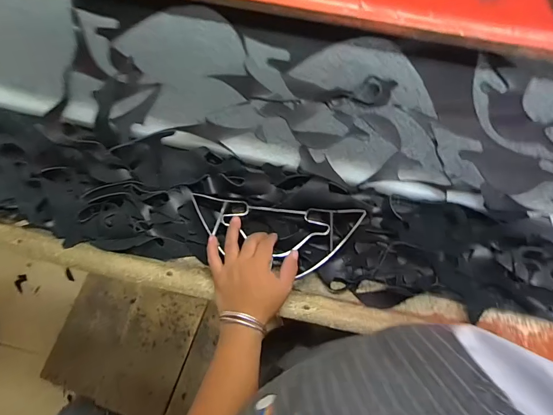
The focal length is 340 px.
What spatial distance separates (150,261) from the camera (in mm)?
507

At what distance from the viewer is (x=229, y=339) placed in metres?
0.43

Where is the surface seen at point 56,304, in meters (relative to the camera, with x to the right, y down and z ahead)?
(-0.954, 0.418, 1.480)

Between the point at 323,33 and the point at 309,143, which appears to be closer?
the point at 309,143

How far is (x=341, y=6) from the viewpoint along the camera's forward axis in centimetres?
54.5

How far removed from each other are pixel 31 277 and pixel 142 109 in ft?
4.25

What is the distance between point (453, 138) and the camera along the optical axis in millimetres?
559

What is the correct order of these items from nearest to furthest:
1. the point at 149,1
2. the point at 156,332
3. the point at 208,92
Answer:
the point at 208,92, the point at 149,1, the point at 156,332

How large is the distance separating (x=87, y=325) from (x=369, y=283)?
1.23 m

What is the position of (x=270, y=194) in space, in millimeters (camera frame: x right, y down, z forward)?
(-10, -20, 553)

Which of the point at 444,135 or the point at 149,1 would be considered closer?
the point at 444,135

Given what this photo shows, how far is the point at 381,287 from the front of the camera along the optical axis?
1.704 feet

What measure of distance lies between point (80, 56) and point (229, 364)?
572mm

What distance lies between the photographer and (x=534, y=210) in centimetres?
52.8

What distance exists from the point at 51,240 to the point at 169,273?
184mm

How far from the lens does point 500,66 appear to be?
1.958 ft

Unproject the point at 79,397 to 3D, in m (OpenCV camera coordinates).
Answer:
(-0.713, 0.688, 1.239)

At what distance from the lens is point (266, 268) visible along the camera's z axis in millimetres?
453

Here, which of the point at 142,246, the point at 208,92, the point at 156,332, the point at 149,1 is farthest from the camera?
the point at 156,332

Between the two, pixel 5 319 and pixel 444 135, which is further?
pixel 5 319

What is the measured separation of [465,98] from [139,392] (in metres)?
1.42

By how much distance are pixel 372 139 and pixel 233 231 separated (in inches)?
10.73

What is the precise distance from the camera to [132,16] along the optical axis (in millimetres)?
649
